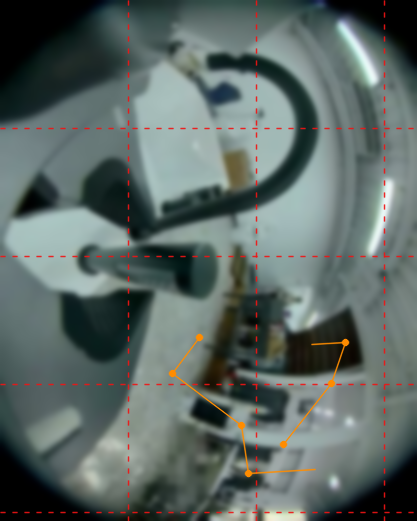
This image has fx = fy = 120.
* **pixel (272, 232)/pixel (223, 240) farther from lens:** pixel (272, 232)
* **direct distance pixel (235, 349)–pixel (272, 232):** 266 cm
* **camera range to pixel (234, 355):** 178 cm
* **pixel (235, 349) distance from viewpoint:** 179 cm
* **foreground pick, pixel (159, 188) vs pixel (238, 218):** pixel (159, 188)
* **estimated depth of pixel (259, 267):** 364 cm
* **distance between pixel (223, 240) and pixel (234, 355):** 209 cm
